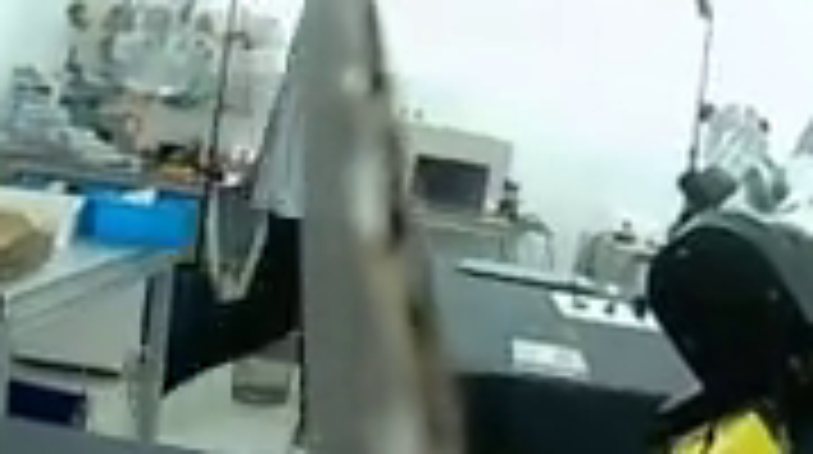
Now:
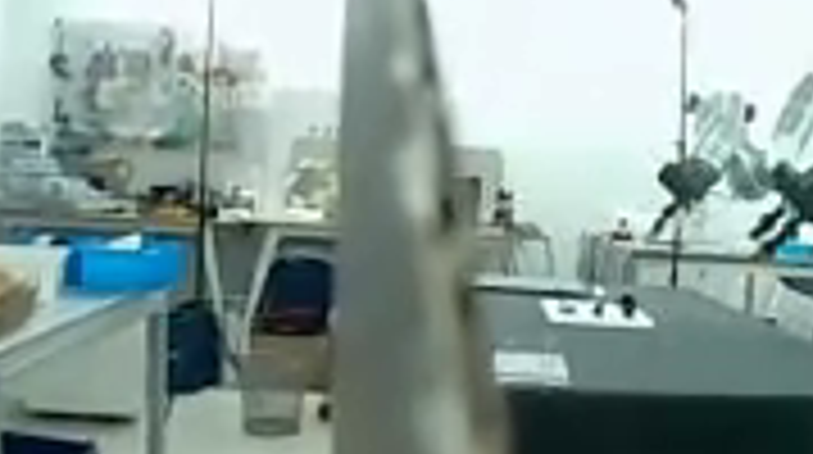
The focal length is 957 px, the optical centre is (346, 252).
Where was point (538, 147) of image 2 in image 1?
[550, 142]
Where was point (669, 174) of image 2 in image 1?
[689, 181]
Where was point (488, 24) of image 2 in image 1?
[511, 15]
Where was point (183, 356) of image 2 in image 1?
[180, 316]
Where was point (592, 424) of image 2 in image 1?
[606, 420]
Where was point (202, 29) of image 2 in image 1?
out of view
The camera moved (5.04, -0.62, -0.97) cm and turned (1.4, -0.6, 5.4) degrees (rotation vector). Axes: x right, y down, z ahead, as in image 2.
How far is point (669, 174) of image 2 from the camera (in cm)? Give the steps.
Match in image 1: (689, 181)
Lens distortion: too large to triangulate
Depth: about 211.3 cm
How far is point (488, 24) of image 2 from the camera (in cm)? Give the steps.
Match in image 1: (511, 15)
Lens distortion: too large to triangulate
Depth: about 483.0 cm
